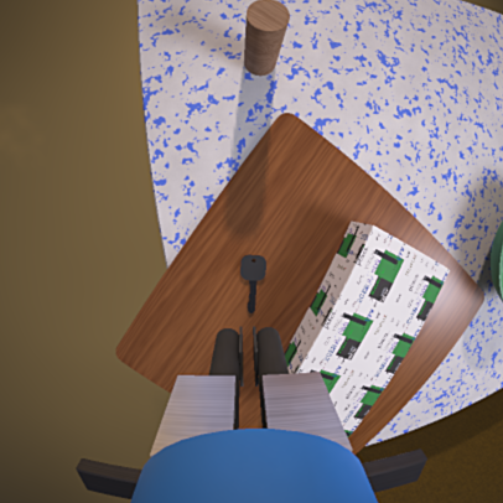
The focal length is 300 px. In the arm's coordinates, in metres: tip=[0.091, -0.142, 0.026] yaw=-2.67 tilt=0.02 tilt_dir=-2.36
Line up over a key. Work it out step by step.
Key: pixel (253, 275)
Spot straight below the gripper: (243, 288)
Error right in the image ~ 0.009 m
Error up in the image ~ 0.012 m
Image right, in the arm's axes = (cos(yaw), sin(yaw)) = (cos(-2.67), sin(-2.67)) = (-0.891, -0.454)
Image up, in the arm's axes = (-sin(yaw), cos(yaw)) = (0.454, -0.891)
Move = error right * image right + error up * image up = 0.009 * (-0.891, -0.454) + 0.012 * (0.454, -0.891) = (-0.003, -0.015) m
Target = tip + move = (0.091, -0.142) + (-0.003, -0.015) = (0.088, -0.157) m
Length of the move = sqrt((-0.003)**2 + (-0.015)**2) = 0.015 m
Lined up to begin with (within 0.02 m)? 0.015 < 0.02, so yes
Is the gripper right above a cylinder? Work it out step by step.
Cylinder: pixel (264, 35)
Spot straight below the gripper: (243, 288)
Error right in the image ~ 0.018 m
Error up in the image ~ 0.201 m
Image right, in the arm's axes = (cos(yaw), sin(yaw)) = (cos(-2.67), sin(-2.67)) = (-0.891, -0.454)
Image up, in the arm's axes = (-sin(yaw), cos(yaw)) = (0.454, -0.891)
Move = error right * image right + error up * image up = 0.018 * (-0.891, -0.454) + 0.201 * (0.454, -0.891) = (0.075, -0.187) m
Target = tip + move = (0.091, -0.142) + (0.075, -0.187) = (0.166, -0.329) m
Length of the move = sqrt(0.075**2 + (-0.187)**2) = 0.201 m
Lined up (within 0.02 m)? 0.201 >= 0.02, so no
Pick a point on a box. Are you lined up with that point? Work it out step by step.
Box: pixel (364, 319)
Spot straight below the gripper: (243, 288)
Error right in the image ~ 0.100 m
Error up in the image ~ -0.019 m
Image right, in the arm's axes = (cos(yaw), sin(yaw)) = (cos(-2.67), sin(-2.67)) = (-0.891, -0.454)
Image up, in the arm's axes = (-sin(yaw), cos(yaw)) = (0.454, -0.891)
Move = error right * image right + error up * image up = 0.100 * (-0.891, -0.454) + (-0.019) * (0.454, -0.891) = (-0.098, -0.028) m
Target = tip + move = (0.091, -0.142) + (-0.098, -0.028) = (-0.007, -0.170) m
Length of the move = sqrt((-0.098)**2 + (-0.028)**2) = 0.102 m
Lined up (within 0.02 m)? 0.102 >= 0.02, so no
